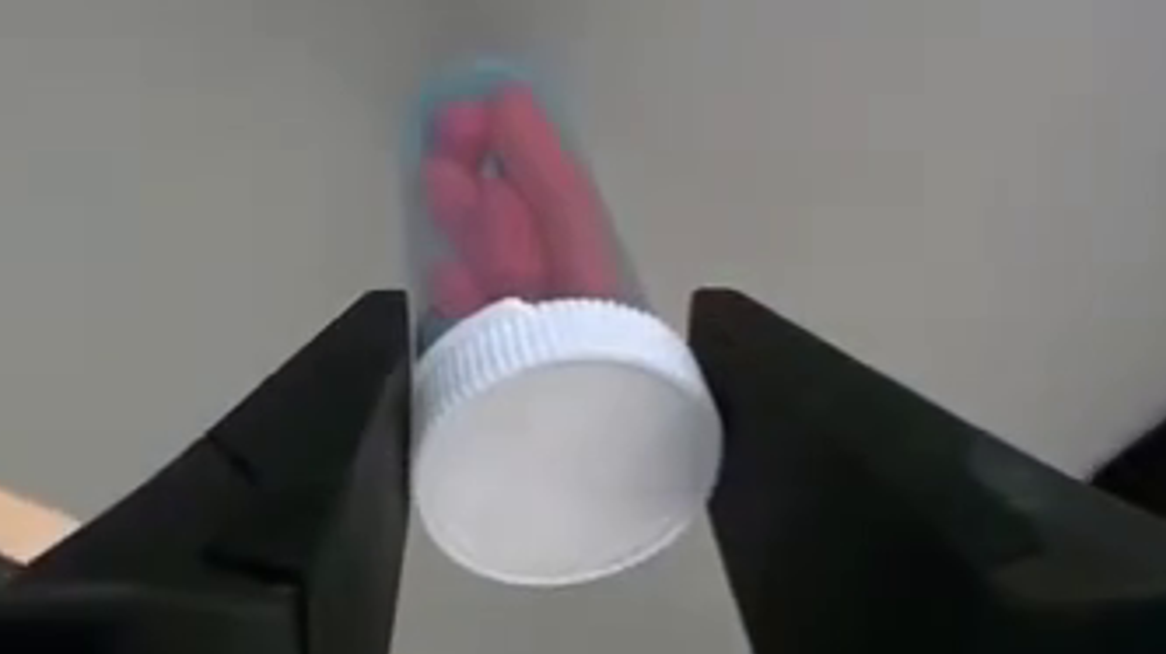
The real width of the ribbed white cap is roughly 0.025 meters.
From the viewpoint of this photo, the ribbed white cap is 0.089 meters away.
